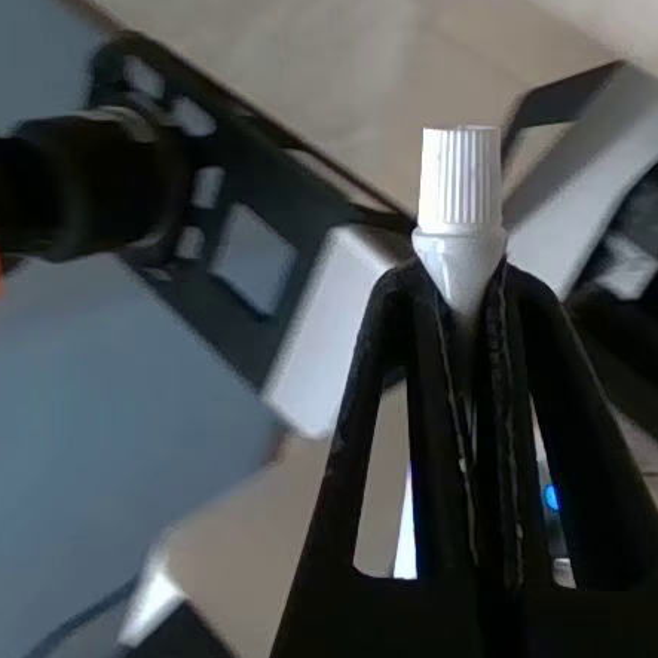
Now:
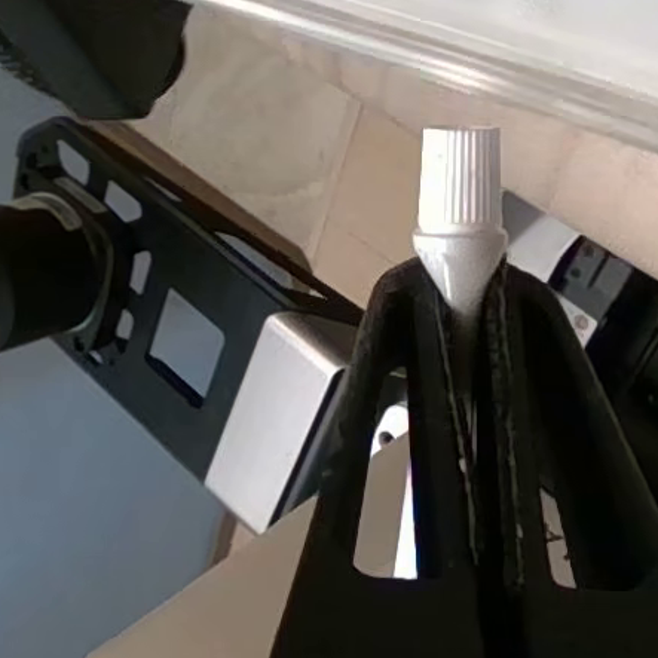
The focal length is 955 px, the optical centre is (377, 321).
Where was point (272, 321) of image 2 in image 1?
[340, 234]
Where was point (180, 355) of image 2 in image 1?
[244, 272]
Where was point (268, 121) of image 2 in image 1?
[320, 60]
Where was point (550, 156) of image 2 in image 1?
out of view
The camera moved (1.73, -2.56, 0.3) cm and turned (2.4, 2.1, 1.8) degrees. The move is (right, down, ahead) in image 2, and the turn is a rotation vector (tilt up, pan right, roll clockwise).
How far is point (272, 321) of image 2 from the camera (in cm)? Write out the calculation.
Match in image 1: (340, 234)
Lens distortion: small
Without the rotation = (340, 234) rotated by (-2.4, -2.1, -1.8) degrees = (303, 276)
Parallax in y = 276 - 321 = -45 px
Pixels from centre = 276 - 321 = -45 px
Depth = (focal length * move down - pixels from centre * move ahead) / parallax = (955 * (-2.56) - (-45) * 0.3) / (-45) = (-2444.8 - (-13.5)) / (-45) = -2431.3 / (-45) = 54.0 cm
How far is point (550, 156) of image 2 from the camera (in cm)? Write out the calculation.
Match in image 1: out of view, so can't triangulate
Depth by eye ≈ 21.6 cm
